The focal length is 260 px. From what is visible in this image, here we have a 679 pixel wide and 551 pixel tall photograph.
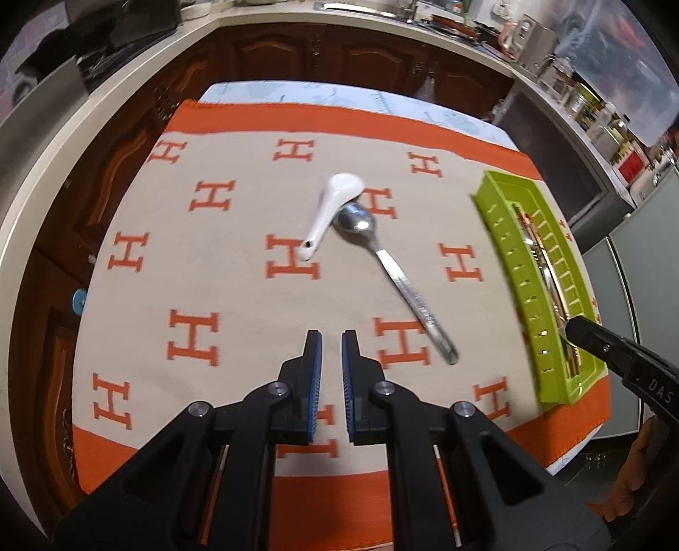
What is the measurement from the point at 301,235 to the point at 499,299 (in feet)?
0.729

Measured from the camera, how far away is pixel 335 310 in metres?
0.215

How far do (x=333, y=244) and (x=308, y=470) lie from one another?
198 millimetres

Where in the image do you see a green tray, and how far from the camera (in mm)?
[509,263], 257 mm

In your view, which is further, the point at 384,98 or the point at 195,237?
the point at 384,98

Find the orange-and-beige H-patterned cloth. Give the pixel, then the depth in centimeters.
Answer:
[238,271], 21.9 centimeters

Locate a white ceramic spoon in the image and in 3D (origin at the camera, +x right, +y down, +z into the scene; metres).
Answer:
[326, 210], at (-0.005, -0.052, 0.245)

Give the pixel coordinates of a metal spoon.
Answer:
(395, 276)

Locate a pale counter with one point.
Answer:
[85,127]

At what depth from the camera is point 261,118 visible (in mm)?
327

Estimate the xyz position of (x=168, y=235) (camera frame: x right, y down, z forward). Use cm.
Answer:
(-16.5, -3.1, 22.4)

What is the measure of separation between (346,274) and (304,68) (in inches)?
32.56

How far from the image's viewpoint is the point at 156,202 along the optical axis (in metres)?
0.238

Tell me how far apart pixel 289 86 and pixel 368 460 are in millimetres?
553

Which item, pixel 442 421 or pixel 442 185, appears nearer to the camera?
pixel 442 421

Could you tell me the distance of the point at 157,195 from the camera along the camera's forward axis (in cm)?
24.3

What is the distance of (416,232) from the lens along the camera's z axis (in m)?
0.266

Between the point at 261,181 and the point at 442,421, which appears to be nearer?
the point at 442,421

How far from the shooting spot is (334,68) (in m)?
0.710

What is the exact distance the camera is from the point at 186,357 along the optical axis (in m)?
0.178

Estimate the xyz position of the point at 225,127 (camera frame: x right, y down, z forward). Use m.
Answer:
(-0.152, -0.196, 0.309)

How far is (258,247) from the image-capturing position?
9.16 inches
